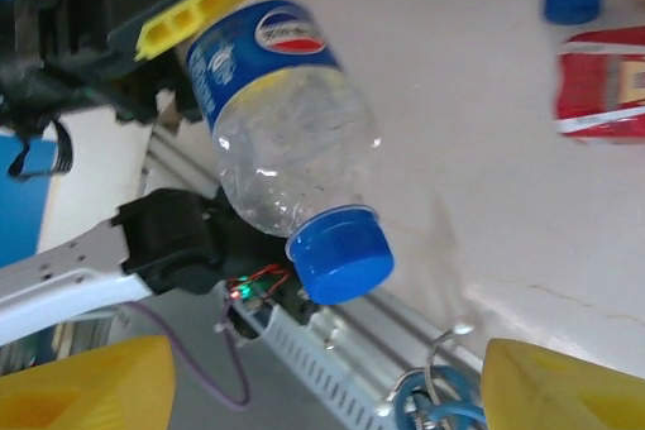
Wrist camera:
Would placing the bottle at pixel x=294, y=129 require more free space than placing the blue cap at pixel x=339, y=252?
yes

The bottle at pixel x=294, y=129 is smaller than the blue cap at pixel x=339, y=252 in real life: false or true?
false

Scrolling through this picture from its upper end, which of the bottle at pixel x=294, y=129 or the blue cap at pixel x=339, y=252 do you come across first?
the bottle

